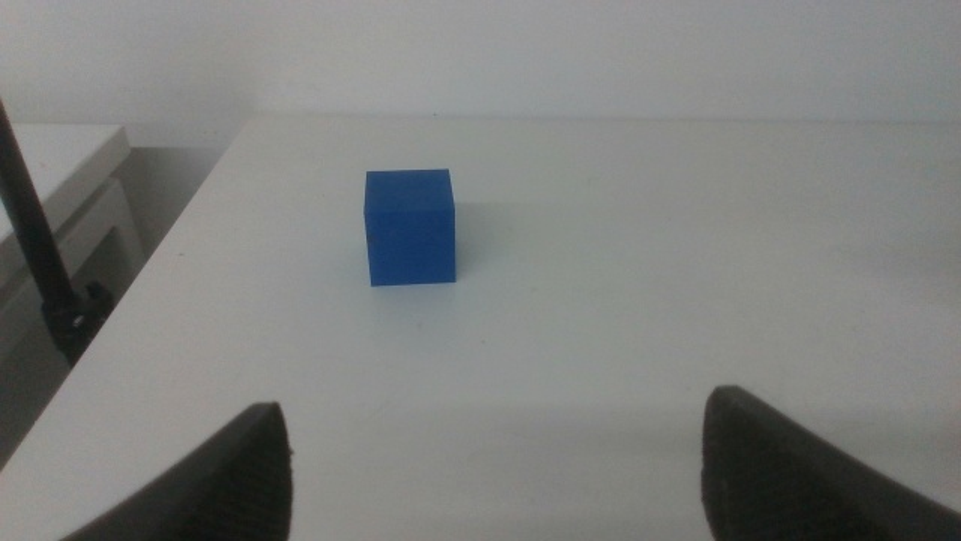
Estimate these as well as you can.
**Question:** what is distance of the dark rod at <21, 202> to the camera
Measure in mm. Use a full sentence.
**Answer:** The camera is separated from the dark rod at <21, 202> by 415 mm.

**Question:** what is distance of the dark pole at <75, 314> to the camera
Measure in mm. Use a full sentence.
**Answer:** The camera is separated from the dark pole at <75, 314> by 450 mm.

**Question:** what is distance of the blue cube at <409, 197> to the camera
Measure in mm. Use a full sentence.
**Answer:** The camera is separated from the blue cube at <409, 197> by 383 mm.

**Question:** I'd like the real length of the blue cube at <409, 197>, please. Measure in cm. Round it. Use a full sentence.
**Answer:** The real-world length of the blue cube at <409, 197> comes to approximately 7 cm.

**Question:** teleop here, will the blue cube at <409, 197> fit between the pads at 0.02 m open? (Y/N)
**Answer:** N.

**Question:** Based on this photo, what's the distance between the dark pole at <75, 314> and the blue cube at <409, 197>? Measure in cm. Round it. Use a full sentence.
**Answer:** The distance from the dark pole at <75, 314> to the blue cube at <409, 197> is 25 cm.

